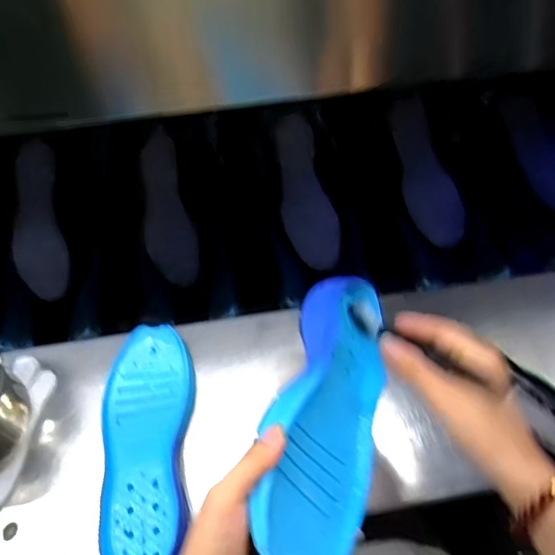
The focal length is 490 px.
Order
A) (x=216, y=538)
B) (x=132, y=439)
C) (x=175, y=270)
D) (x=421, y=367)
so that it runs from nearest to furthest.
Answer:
(x=216, y=538)
(x=421, y=367)
(x=132, y=439)
(x=175, y=270)

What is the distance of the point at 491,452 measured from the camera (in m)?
0.30

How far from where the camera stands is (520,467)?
293 mm

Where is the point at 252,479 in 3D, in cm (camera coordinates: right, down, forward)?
(-1.4, 11.6, 28.3)

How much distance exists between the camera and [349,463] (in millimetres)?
358

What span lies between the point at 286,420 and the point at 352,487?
0.07 m

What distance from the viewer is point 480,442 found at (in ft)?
1.01

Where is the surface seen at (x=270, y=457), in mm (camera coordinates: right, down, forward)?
(-4, 107, 291)

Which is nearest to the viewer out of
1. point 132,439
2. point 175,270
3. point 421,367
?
point 421,367

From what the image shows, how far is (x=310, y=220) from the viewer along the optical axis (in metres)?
0.68

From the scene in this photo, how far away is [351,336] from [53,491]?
0.48m

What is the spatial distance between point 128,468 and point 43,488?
0.23m

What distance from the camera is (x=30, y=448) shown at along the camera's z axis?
524mm

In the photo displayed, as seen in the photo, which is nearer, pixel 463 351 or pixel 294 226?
pixel 463 351

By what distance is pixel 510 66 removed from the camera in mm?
919

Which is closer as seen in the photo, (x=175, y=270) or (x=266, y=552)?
(x=266, y=552)

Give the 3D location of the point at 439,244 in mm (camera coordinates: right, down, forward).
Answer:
(227, -47, 688)

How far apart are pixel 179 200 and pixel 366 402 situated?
412mm

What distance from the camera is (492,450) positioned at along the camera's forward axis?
303 mm

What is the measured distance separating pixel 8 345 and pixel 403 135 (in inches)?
24.57

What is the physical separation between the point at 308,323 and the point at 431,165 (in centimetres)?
41.7

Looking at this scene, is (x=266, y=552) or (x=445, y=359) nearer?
(x=266, y=552)

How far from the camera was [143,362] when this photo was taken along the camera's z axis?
552mm
